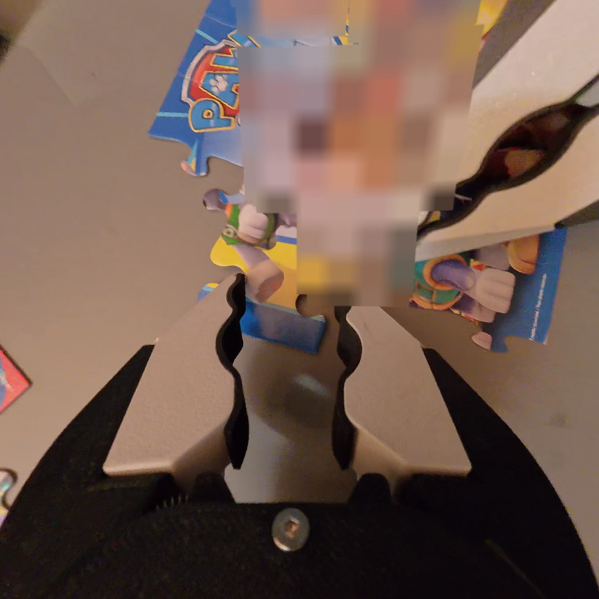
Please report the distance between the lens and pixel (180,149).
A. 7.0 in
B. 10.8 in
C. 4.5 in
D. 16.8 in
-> A
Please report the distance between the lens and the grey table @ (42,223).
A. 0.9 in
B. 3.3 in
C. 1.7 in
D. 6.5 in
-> D
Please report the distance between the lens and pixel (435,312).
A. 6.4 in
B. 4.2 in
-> A
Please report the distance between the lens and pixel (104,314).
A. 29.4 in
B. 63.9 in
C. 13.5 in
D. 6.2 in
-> D
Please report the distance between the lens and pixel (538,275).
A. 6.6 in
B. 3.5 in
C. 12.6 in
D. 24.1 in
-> A
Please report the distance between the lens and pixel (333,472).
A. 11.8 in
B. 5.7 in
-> B
